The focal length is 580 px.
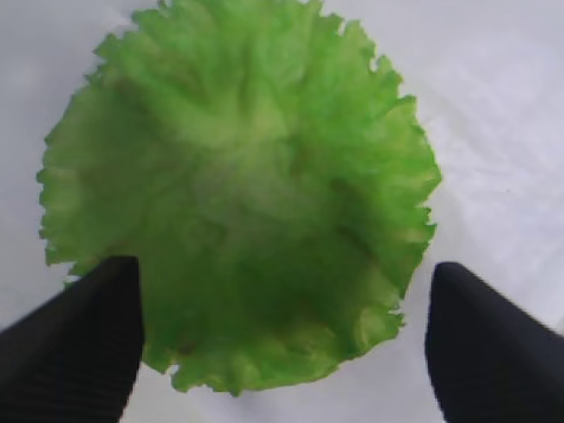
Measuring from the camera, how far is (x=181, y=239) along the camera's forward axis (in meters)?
0.17

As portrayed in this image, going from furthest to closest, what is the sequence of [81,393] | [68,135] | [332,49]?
[68,135] > [332,49] > [81,393]

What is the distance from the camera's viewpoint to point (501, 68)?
16.9 cm

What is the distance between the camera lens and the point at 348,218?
16.3 centimetres

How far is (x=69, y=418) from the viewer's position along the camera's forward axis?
9.0 centimetres

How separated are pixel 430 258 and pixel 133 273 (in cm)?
9.9

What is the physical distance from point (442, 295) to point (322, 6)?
4.01 inches

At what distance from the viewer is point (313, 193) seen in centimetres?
16.5

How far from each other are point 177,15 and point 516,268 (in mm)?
127

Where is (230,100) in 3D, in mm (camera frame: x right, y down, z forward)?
(-15, -32, 166)

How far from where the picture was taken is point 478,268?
0.18 metres

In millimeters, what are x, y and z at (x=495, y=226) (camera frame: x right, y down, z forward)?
(65, 5, 175)

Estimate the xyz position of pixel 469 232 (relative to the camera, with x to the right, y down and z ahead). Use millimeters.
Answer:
(57, 6, 176)

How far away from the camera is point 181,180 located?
171 mm

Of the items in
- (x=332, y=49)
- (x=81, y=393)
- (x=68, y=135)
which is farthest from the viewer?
(x=68, y=135)

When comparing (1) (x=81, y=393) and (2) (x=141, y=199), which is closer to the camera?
(1) (x=81, y=393)

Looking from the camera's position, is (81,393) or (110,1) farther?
(110,1)

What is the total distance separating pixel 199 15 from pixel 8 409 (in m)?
0.13

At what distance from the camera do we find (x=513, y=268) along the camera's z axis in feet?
0.58

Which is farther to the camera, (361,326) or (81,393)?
(361,326)

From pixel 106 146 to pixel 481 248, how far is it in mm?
118

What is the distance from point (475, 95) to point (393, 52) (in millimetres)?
28

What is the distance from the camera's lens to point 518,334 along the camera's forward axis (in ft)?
0.29
